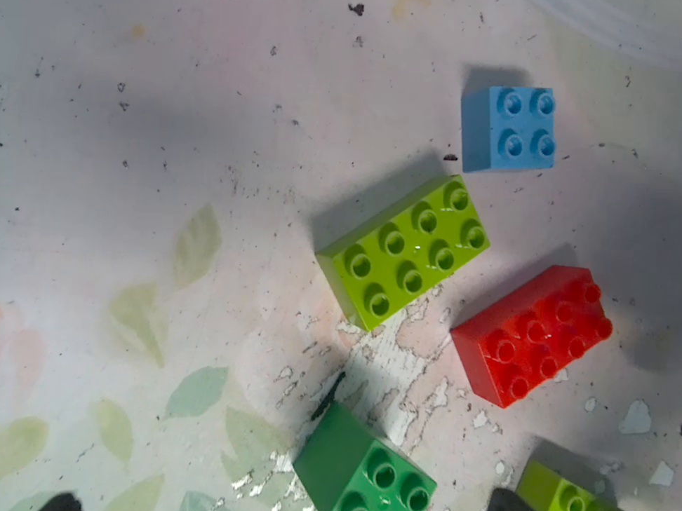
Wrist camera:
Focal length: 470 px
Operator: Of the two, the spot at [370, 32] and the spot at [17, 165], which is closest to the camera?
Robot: the spot at [17, 165]
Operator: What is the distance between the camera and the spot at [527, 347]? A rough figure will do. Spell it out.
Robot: twenty-two centimetres
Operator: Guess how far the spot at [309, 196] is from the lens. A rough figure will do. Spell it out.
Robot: nineteen centimetres
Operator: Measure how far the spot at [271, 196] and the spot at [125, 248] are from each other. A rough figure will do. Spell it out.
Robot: six centimetres
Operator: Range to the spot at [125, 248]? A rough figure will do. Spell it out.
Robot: seventeen centimetres
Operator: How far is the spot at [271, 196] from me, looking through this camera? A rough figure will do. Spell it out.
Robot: nineteen centimetres
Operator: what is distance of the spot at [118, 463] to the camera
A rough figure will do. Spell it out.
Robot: seventeen centimetres
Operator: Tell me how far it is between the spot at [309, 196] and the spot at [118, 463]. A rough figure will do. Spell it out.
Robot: twelve centimetres
